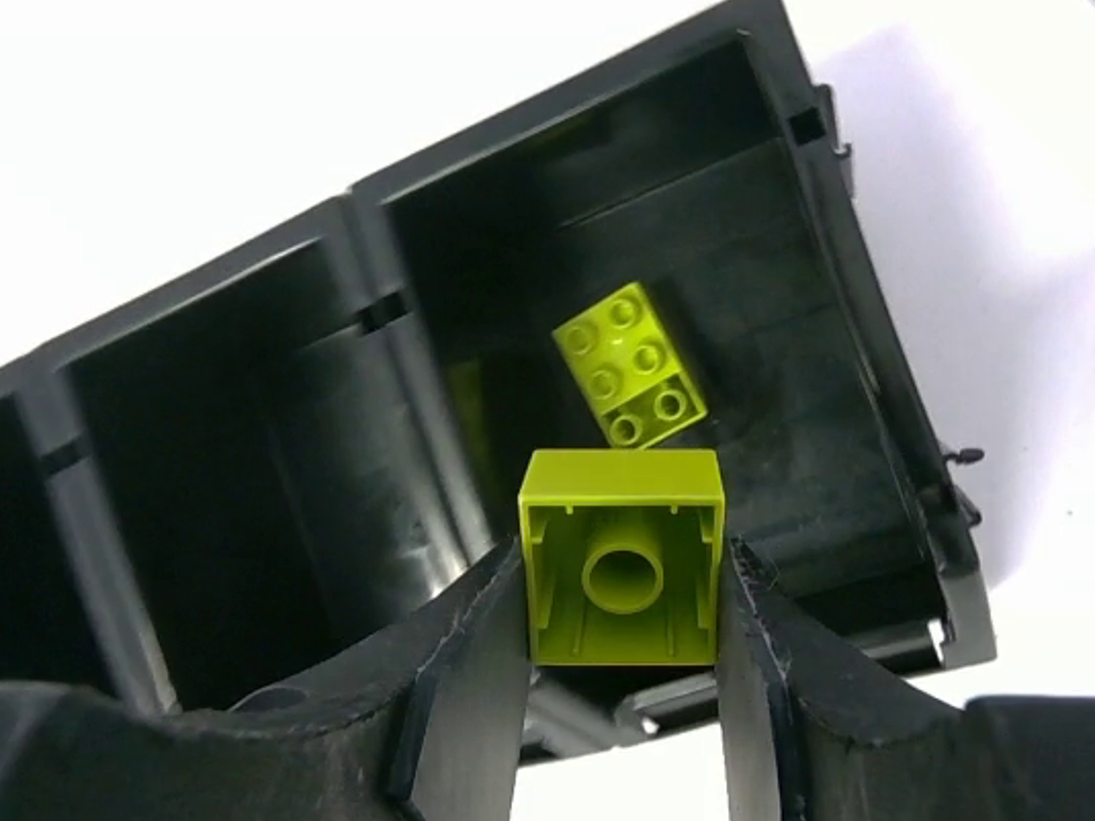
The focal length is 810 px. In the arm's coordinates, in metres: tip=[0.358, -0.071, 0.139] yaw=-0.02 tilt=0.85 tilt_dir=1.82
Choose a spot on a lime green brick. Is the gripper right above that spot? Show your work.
Lime green brick: pixel (623, 557)
Where the gripper would land: (625, 555)
Offset right in the picture ≈ 0.002 m
Offset up in the picture ≈ 0.001 m
Picture right, in the arm's axes = (cos(yaw), sin(yaw)) = (cos(-0.02), sin(-0.02)) = (1.000, -0.020)
Picture up, in the arm's axes = (-sin(yaw), cos(yaw)) = (0.020, 1.000)
Move = offset right × picture right + offset up × picture up = 0.002 × (1.000, -0.020) + 0.001 × (0.020, 1.000) = (0.002, 0.001) m
New position = tip + move = (0.358, -0.071) + (0.002, 0.001) = (0.360, -0.070) m
Length of the move = √(0.002² + 0.001²) = 0.002 m
Lined up (within 0.02 m)? 0.002 < 0.02, so yes
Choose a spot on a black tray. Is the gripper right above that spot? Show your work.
Black tray: pixel (864, 279)
Where the gripper would land: (625, 555)
Offset right in the picture ≈ 0.040 m
Offset up in the picture ≈ 0.056 m
Picture right, in the arm's axes = (cos(yaw), sin(yaw)) = (cos(-0.02), sin(-0.02)) = (1.000, -0.020)
Picture up, in the arm's axes = (-sin(yaw), cos(yaw)) = (0.020, 1.000)
Move = offset right × picture right + offset up × picture up = 0.040 × (1.000, -0.020) + 0.056 × (0.020, 1.000) = (0.041, 0.055) m
New position = tip + move = (0.358, -0.071) + (0.041, 0.055) = (0.399, -0.016) m
Length of the move = √(0.041² + 0.055²) = 0.069 m
Lined up (within 0.02 m)? 0.069 ≥ 0.02, so no
